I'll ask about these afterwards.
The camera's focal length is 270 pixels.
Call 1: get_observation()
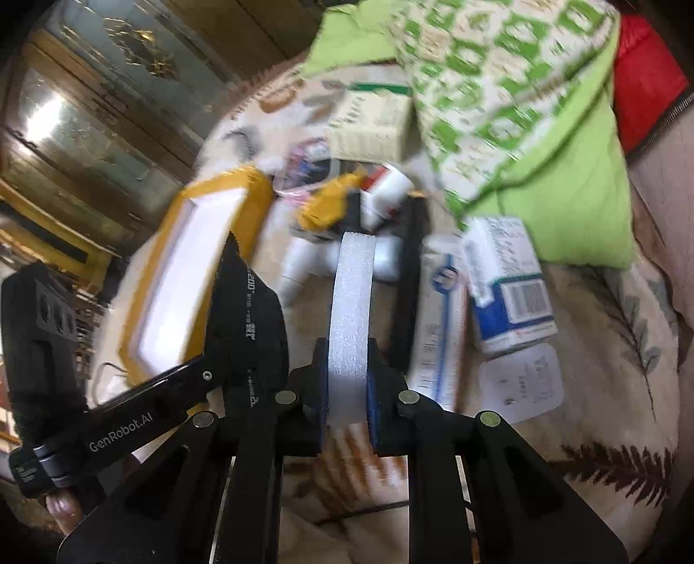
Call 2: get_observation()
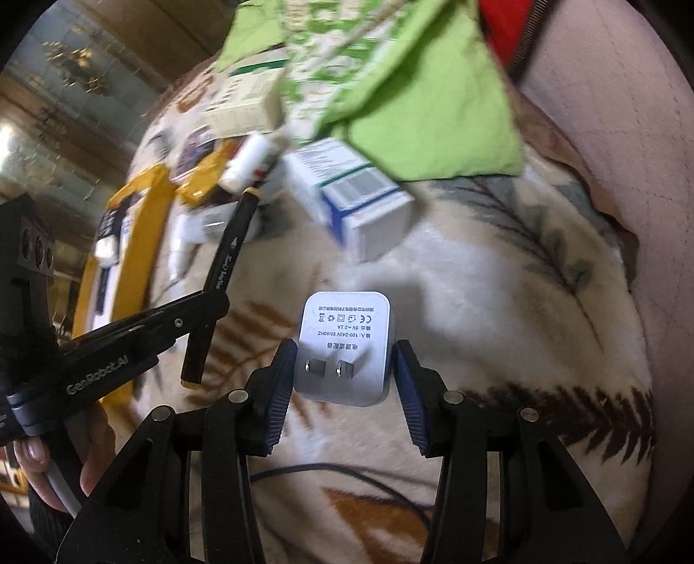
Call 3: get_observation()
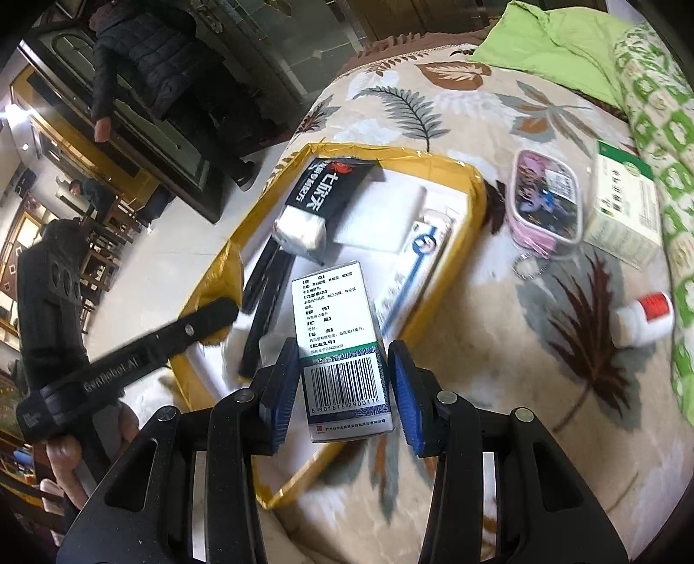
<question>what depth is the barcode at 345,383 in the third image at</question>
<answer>around 101 mm</answer>
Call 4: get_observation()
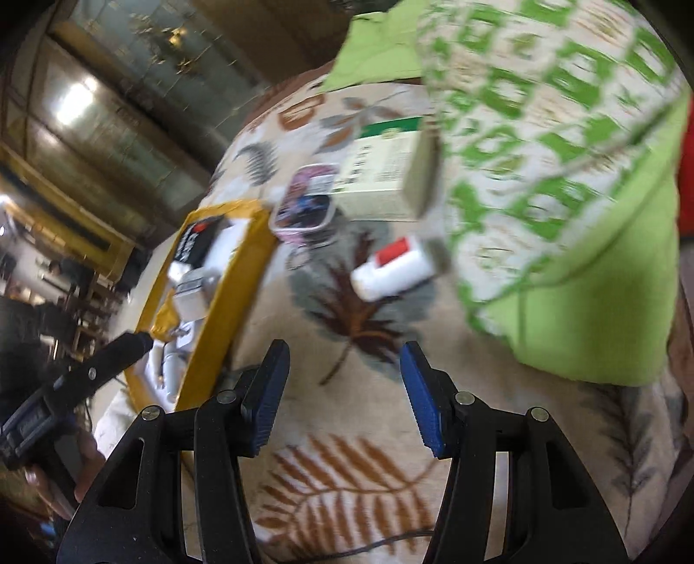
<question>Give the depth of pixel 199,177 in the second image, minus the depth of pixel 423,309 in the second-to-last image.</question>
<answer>38 mm</answer>
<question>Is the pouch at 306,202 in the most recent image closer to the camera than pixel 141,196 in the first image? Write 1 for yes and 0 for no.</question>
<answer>1</answer>
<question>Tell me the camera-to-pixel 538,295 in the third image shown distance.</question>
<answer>around 164 mm</answer>
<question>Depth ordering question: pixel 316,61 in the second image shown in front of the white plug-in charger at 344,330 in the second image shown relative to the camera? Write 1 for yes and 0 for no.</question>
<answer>0</answer>
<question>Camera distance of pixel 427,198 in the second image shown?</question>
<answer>around 154 mm</answer>
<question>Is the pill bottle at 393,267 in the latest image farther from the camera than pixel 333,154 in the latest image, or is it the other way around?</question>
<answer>pixel 333,154 in the latest image</answer>
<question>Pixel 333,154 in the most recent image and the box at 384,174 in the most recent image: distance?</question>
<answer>around 153 mm</answer>
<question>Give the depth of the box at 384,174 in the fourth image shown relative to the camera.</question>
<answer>around 200 mm</answer>
